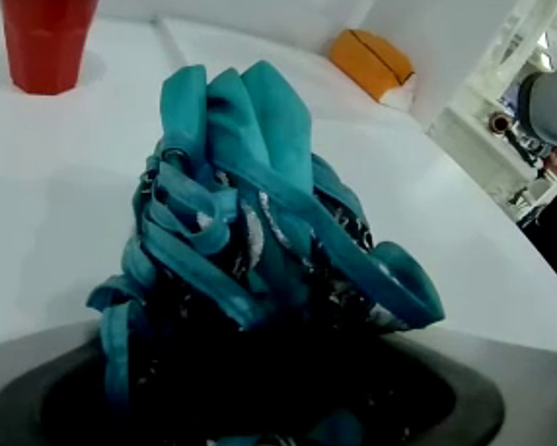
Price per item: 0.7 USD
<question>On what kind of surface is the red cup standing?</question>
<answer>A smooth white surface</answer>
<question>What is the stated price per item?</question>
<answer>0.7 USD</answer>
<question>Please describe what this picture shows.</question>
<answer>A bundle of teal and black fabric with straps is in front of the camera above a white surface, with a red cup and an orange packet in the background.</answer>
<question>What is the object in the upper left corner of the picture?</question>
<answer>A red cup</answer>
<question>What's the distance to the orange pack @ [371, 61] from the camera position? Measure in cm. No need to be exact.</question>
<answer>45 centimetres</answer>
